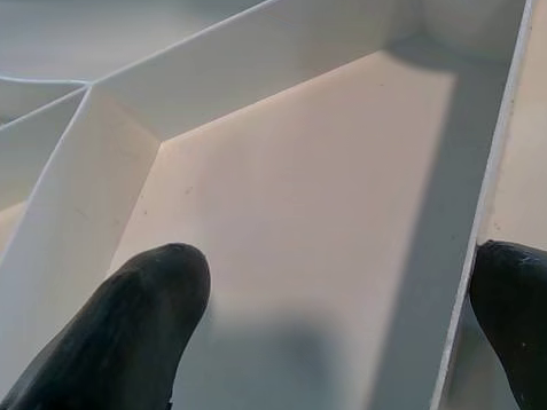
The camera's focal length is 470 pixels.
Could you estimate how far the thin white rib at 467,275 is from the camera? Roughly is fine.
9 centimeters
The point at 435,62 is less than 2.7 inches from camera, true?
nope
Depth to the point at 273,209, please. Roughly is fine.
14 centimeters
